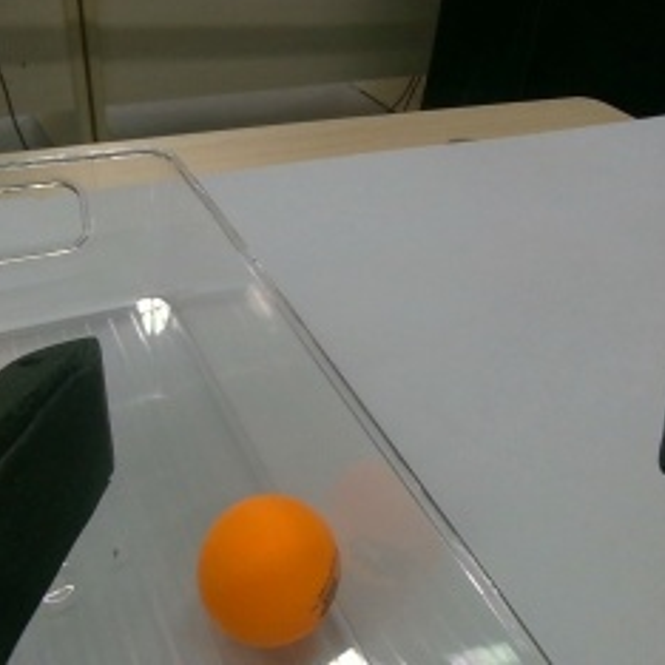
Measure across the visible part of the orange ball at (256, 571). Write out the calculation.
Physical size ≈ 3.8 cm
Opposite edges: (200, 571), (336, 571)
Size in the image = 336 - 200 = 136 px
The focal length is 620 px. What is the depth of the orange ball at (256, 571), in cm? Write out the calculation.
Distance from the camera = focal length · physical size / size in the image = 620 · 3.8 / 136 = 17.3 cm
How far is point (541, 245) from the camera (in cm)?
38.8
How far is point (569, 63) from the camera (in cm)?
123.3
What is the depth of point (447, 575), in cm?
14.0
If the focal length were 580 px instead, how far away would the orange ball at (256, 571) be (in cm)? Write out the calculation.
Distance from the camera = focal length · physical size / size in the image = 580 · 3.8 / 136 = 16.2 cm
